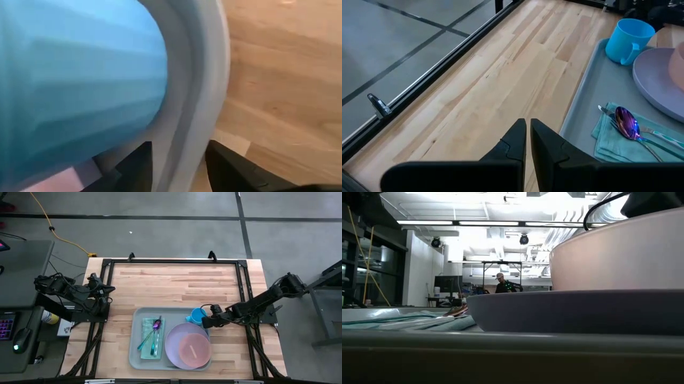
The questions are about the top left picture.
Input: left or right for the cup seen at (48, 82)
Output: Easy: left.
